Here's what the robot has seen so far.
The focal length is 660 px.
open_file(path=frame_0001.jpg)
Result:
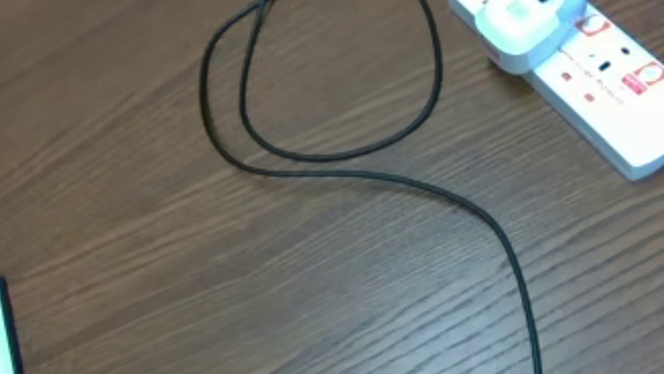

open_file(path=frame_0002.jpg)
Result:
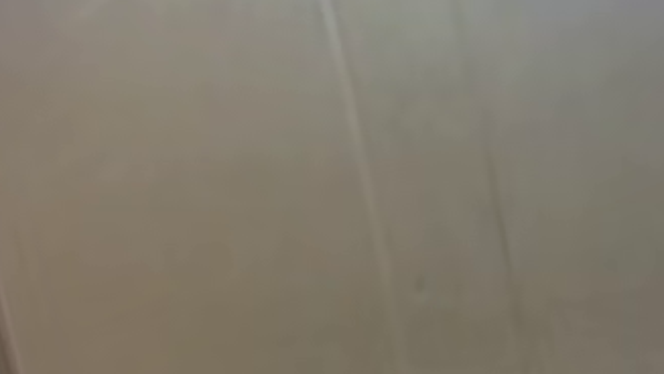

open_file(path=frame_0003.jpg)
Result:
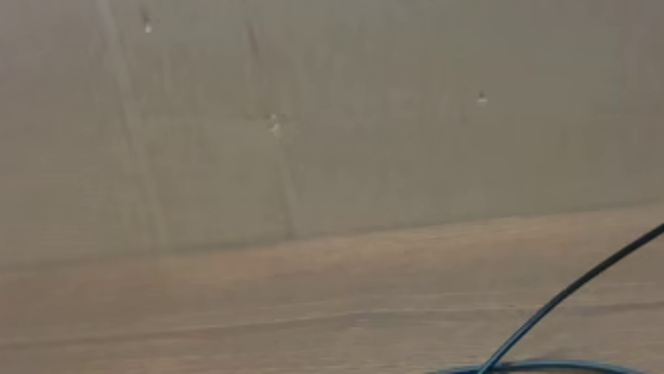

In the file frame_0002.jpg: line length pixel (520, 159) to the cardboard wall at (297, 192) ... 254 mm.
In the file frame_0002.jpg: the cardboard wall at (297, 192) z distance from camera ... 762 mm.
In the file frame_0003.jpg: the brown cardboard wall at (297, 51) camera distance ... 604 mm.
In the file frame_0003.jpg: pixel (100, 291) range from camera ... 626 mm.
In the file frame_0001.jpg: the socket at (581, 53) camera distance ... 454 mm.
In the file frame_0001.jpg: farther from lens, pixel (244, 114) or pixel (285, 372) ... Pixel (244, 114).
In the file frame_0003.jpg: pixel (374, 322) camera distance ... 486 mm.
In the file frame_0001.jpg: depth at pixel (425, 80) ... 511 mm.
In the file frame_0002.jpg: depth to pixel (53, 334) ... 985 mm.
